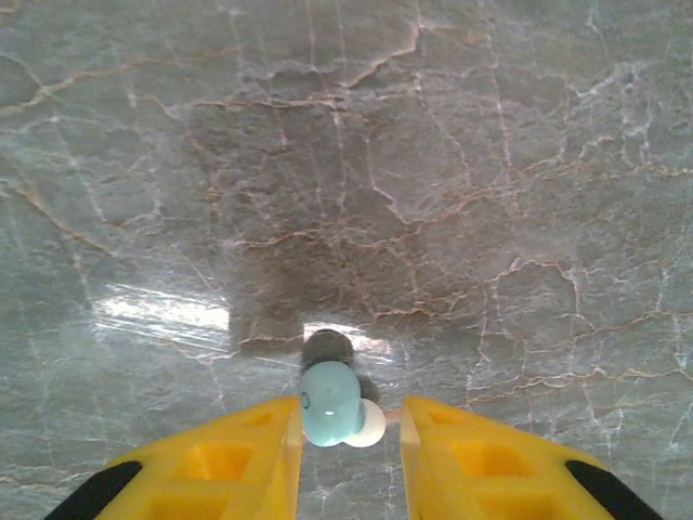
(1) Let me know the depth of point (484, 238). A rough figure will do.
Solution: 10 centimeters.
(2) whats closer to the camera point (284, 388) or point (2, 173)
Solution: Point (2, 173).
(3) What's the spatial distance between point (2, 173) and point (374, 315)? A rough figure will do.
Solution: 9 centimeters.
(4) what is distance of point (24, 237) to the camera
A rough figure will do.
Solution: 9 centimeters.
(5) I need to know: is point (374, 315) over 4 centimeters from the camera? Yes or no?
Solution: Yes.
